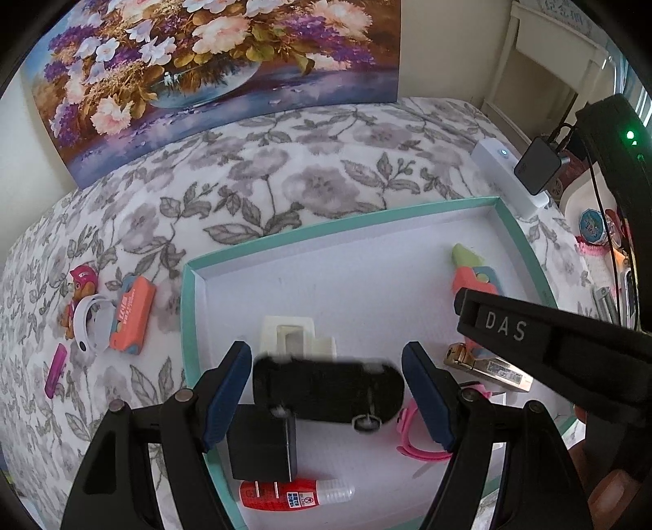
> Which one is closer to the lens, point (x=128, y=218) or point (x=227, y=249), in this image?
point (x=227, y=249)
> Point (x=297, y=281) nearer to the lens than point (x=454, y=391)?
No.
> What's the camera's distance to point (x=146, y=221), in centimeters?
23.0
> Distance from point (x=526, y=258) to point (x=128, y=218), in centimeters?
44.4
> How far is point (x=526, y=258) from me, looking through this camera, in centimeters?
17.9
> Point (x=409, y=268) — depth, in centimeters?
19.7
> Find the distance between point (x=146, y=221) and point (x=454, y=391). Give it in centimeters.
31.4
